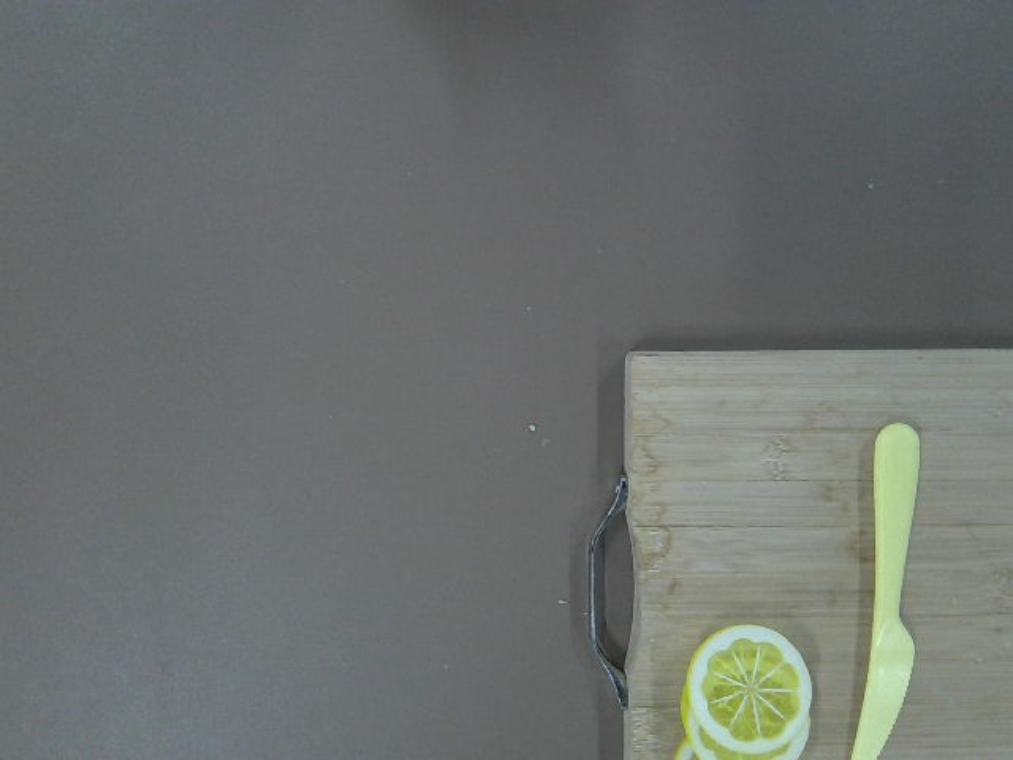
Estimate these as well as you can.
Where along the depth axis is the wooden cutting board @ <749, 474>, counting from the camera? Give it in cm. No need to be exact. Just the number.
35

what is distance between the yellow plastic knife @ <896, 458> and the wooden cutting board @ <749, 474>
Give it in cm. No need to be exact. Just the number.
7

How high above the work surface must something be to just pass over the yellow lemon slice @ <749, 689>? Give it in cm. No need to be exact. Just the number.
4

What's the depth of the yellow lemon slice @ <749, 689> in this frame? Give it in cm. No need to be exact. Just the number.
34

